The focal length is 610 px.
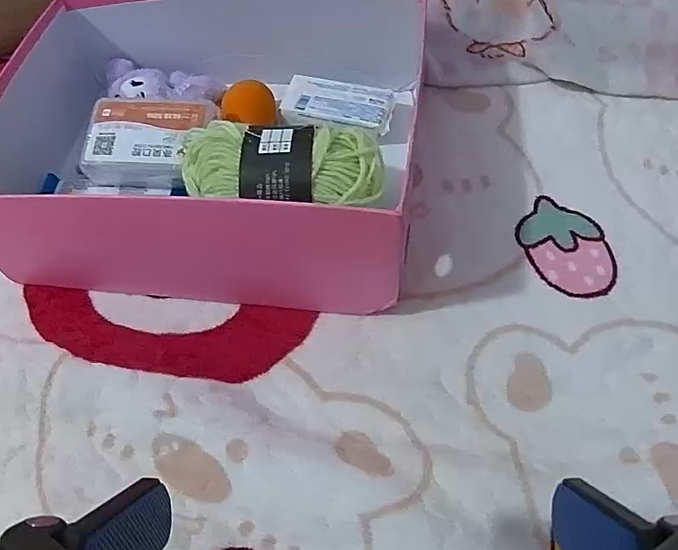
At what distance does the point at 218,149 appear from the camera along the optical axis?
0.348 m

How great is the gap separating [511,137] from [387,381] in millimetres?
214

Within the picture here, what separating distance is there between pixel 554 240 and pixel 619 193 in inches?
2.74

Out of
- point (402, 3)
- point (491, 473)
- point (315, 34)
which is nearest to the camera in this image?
point (491, 473)

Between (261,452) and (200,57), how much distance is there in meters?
0.313

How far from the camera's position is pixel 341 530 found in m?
0.288

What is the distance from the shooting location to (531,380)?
0.335 meters

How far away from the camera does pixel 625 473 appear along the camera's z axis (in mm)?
292

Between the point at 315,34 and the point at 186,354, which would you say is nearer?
the point at 186,354

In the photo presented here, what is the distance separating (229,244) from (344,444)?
12.4cm

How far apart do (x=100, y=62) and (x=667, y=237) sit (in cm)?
46.2

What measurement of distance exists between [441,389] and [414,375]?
18mm

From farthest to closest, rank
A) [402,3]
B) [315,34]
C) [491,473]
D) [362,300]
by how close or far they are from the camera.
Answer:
[315,34] > [402,3] > [362,300] > [491,473]

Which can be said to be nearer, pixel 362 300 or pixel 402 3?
pixel 362 300

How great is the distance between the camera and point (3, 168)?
0.375m

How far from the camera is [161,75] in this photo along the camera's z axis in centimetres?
45.0

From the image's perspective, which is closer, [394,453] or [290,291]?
[394,453]

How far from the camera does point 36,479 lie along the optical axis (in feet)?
1.028

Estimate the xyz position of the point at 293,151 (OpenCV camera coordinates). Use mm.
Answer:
(-26, -71, 345)

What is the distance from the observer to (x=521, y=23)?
0.420m

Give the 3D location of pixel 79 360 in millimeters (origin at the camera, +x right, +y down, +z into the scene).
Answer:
(-164, 51, 354)

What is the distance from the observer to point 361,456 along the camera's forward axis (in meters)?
0.313

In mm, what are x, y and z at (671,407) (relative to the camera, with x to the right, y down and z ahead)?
(197, 75, 314)
